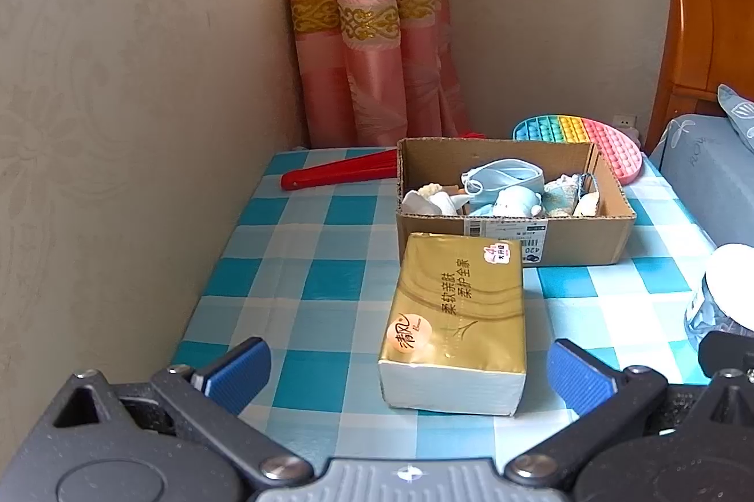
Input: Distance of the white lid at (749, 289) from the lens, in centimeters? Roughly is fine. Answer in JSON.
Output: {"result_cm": 27}
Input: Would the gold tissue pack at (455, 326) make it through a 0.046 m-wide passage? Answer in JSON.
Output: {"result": false}
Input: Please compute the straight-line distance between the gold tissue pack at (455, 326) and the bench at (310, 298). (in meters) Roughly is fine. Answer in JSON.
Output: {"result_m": 0.16}
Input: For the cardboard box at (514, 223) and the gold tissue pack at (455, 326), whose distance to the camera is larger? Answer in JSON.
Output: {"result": "cardboard box"}
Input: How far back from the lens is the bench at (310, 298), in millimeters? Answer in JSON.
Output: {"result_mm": 389}
